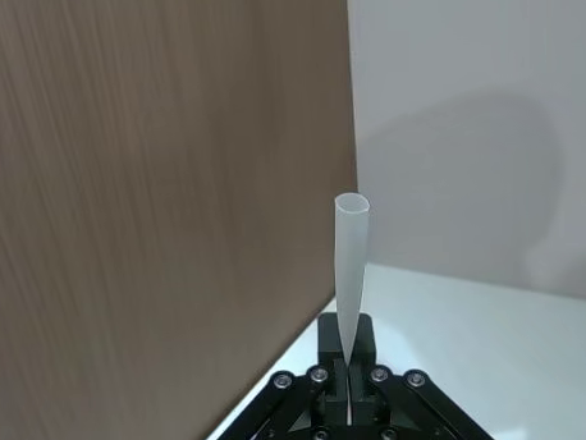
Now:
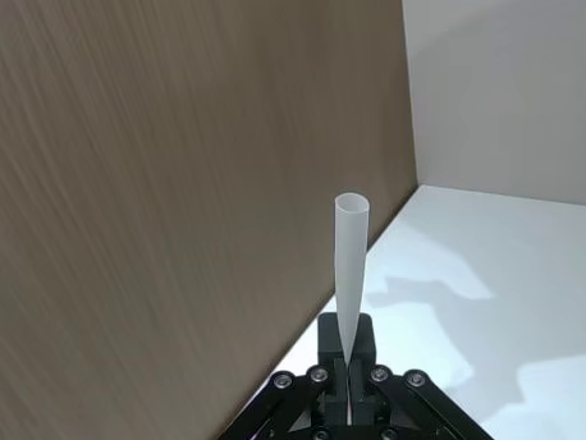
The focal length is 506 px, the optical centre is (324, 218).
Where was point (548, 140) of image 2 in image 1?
[480, 225]
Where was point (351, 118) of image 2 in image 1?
[298, 193]
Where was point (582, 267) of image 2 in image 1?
[511, 347]
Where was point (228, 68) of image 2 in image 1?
[183, 137]
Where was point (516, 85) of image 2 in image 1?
[452, 173]
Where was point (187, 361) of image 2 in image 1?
[113, 424]
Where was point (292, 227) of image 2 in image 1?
[234, 293]
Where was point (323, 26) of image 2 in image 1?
[276, 107]
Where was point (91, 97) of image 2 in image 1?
[47, 152]
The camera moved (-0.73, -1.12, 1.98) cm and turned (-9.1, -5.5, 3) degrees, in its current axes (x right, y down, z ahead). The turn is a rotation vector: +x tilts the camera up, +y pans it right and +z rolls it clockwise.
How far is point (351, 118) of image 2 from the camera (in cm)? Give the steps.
Same point in image 1: (298, 193)
Lens distortion: small
With the camera's turn undone = (298, 193) rotated by (9.1, 5.5, -3) degrees = (343, 111)
Parallax in x = 343 - 351 = -8 px, too small to triangulate
Depth ≈ 54.4 cm
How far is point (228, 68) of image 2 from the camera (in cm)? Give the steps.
Same point in image 1: (183, 137)
Lens distortion: small
With the camera's turn undone = (183, 137) rotated by (9.1, 5.5, -3) degrees = (224, 61)
Parallax in y = 61 - 68 = -7 px, too small to triangulate
Depth ≈ 37.4 cm
